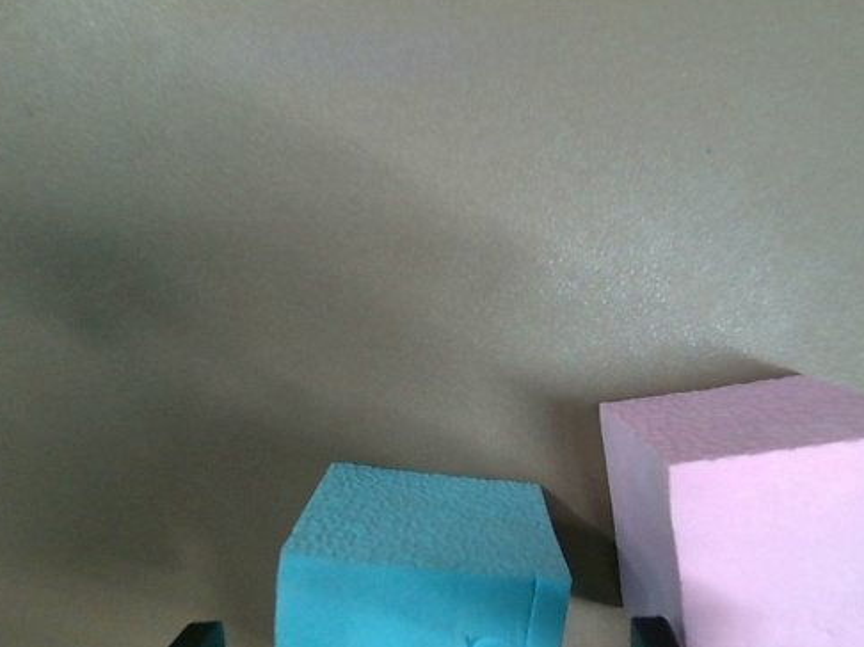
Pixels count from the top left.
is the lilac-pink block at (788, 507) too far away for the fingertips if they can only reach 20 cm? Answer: No
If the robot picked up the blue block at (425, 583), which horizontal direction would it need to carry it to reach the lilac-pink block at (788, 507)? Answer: right
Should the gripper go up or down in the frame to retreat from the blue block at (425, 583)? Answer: down
